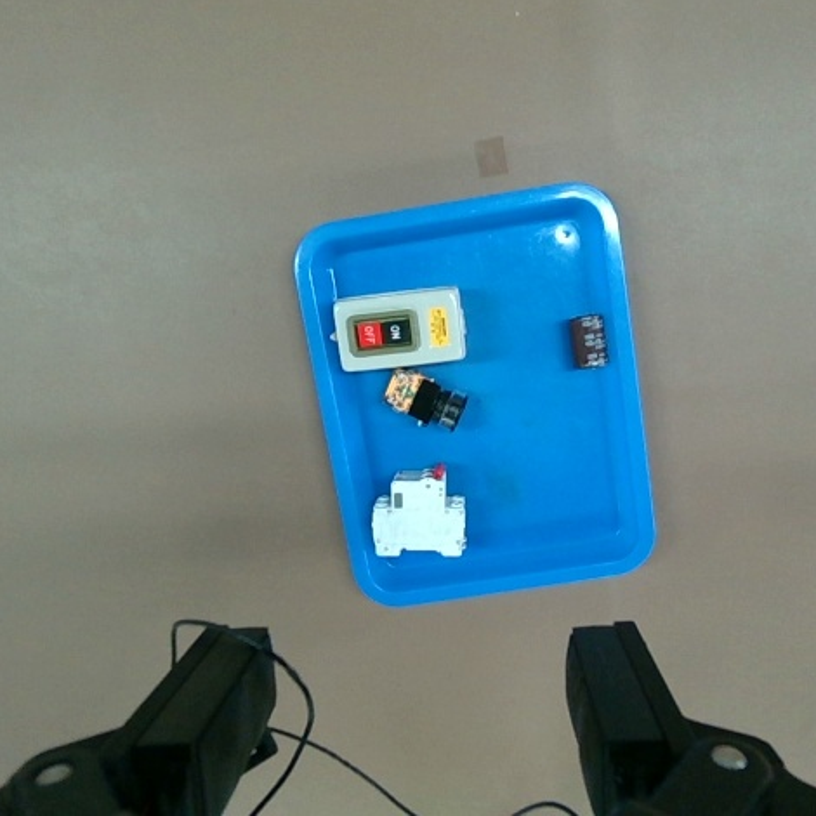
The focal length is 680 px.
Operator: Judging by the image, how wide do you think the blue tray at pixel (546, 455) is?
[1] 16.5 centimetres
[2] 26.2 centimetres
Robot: 2
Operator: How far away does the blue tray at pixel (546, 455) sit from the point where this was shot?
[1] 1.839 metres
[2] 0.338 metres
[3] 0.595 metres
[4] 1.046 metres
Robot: 3
